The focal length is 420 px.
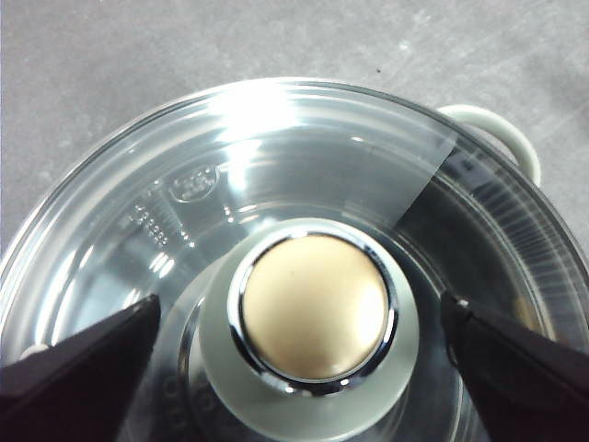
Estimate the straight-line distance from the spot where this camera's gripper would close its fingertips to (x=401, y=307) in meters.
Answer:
0.033

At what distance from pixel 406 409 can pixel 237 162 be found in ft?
0.541

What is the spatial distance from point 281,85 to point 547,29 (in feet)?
1.144

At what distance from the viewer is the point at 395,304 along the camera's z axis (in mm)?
114

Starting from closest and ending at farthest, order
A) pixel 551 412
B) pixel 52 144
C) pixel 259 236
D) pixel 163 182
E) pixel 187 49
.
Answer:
pixel 551 412 → pixel 259 236 → pixel 163 182 → pixel 52 144 → pixel 187 49

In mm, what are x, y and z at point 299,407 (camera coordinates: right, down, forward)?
(-1, 55, 124)

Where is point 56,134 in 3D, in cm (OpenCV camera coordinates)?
(-20.5, -7.3, 35.2)

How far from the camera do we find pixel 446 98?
1.235ft

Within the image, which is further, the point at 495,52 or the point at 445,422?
the point at 495,52

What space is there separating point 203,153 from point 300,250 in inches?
4.13

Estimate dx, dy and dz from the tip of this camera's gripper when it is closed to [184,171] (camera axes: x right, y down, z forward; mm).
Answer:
(-56, -51, 69)

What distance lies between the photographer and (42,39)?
39.1 cm

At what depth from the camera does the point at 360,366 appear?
10.6cm

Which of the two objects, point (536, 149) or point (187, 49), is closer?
point (536, 149)

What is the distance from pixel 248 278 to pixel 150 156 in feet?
0.346

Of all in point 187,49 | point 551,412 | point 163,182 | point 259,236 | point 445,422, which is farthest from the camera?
point 187,49

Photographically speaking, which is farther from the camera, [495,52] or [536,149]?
[495,52]

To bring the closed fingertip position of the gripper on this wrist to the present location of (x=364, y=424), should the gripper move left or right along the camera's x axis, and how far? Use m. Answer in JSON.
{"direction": "right", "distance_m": 0.019}

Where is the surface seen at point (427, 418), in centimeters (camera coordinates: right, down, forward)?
(6.9, 10.7, 22.9)

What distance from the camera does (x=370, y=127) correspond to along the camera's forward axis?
0.672ft

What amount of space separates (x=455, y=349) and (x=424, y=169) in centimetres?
10.8

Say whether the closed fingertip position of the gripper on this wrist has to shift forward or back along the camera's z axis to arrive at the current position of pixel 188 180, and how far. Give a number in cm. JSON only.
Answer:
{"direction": "forward", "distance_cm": 7.2}

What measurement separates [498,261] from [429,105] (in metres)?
0.213

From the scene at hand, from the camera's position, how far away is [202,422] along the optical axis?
235 mm

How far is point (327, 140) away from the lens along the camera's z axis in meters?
0.210

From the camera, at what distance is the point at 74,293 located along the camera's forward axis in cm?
18.0

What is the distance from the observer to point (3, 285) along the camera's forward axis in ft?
0.544
